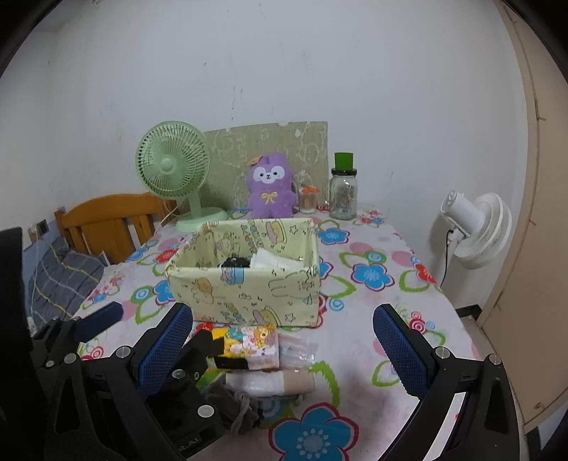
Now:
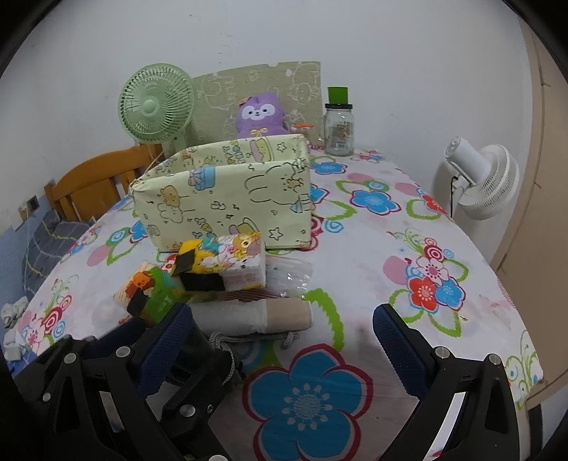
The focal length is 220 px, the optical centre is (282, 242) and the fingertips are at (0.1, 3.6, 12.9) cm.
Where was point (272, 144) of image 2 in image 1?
[286, 227]
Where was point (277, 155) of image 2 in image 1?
[289, 237]
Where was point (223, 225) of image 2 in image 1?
[248, 310]
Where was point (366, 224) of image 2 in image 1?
[363, 302]
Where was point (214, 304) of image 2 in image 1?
[245, 376]
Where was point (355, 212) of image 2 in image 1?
[354, 289]
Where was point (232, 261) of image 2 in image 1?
[254, 349]
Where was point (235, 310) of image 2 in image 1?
[259, 380]
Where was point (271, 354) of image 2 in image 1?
[288, 409]
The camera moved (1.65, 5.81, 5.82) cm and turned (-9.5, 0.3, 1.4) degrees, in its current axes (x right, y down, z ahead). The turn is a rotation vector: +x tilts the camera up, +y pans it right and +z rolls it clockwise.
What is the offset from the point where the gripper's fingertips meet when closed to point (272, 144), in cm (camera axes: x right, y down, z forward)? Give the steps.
Match in image 1: (286, 227)
Lens distortion: too large to triangulate
Depth by eye: about 30.0 cm
Right of the camera: about -1.4 cm
Down from the camera: about -14.5 cm
Offset = (right, down, depth) - fingertips = (-1.4, -14.5, 30.0) - (0.1, 3.6, 12.9) = (-1.5, -18.1, 17.1) cm
If I closed now, would that point be between the fingertips? no
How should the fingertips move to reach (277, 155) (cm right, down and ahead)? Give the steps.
Match in image 1: (289, 237)
Lens distortion: too large to triangulate
Depth by eye: about 30.7 cm
Right of the camera: about -0.8 cm
Down from the camera: about -13.0 cm
Offset = (right, down, depth) - fingertips = (-0.8, -13.0, 30.7) - (0.1, 3.6, 12.9) = (-0.9, -16.6, 17.8) cm
If I closed now, would that point be between the fingertips? no
